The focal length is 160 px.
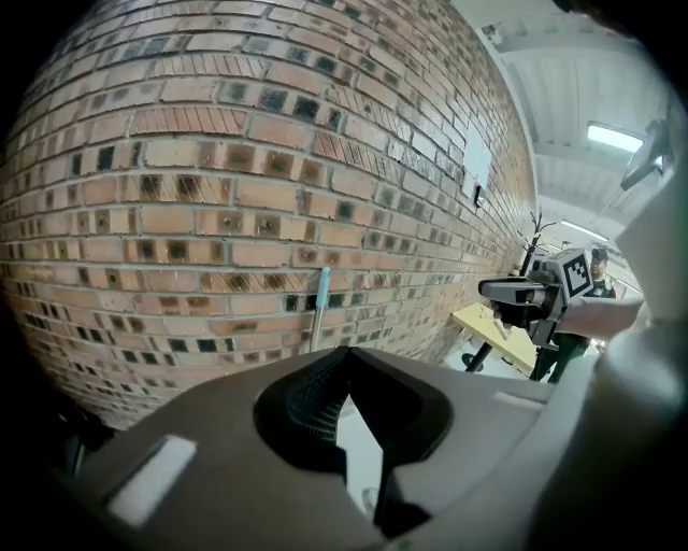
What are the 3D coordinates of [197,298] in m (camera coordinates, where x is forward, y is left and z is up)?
(0.273, 0.321, -0.057)

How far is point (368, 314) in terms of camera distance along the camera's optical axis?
54.5cm

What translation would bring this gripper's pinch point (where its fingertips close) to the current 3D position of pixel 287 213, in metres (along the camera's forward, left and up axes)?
(0.193, 0.126, 0.170)

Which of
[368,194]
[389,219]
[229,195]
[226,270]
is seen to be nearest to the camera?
[229,195]

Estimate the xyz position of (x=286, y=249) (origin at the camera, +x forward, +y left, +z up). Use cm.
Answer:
(33.1, 12.8, 4.9)

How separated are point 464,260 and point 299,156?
35.74 inches

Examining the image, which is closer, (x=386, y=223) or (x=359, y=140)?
(x=359, y=140)

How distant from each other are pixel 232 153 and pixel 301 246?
0.745 ft

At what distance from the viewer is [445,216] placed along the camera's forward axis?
541mm

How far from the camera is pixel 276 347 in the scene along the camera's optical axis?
42.0 cm

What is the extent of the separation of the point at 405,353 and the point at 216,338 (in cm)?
91.8

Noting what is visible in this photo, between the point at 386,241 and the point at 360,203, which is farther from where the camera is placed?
the point at 386,241

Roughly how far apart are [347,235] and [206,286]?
337 millimetres

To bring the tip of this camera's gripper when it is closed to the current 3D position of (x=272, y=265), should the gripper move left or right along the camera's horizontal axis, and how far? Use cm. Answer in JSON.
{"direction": "left", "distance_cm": 16.7}

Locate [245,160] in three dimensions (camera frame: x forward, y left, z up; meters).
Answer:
(0.227, 0.180, 0.198)

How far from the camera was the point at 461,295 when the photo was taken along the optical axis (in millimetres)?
952

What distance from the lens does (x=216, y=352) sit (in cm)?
33.5

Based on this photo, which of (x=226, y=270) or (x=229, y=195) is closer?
(x=229, y=195)

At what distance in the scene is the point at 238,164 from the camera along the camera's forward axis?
0.224 m

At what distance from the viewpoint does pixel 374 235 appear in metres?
0.424

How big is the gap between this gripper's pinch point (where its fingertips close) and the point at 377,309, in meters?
0.466

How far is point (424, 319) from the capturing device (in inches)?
30.83

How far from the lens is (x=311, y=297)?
0.409 metres

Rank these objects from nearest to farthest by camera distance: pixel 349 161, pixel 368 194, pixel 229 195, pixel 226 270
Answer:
pixel 229 195, pixel 226 270, pixel 349 161, pixel 368 194

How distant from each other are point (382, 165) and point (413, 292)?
0.476 metres

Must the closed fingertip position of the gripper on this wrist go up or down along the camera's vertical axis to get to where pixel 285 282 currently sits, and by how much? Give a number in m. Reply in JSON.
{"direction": "up", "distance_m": 0.029}

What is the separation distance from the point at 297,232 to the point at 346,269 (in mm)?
162
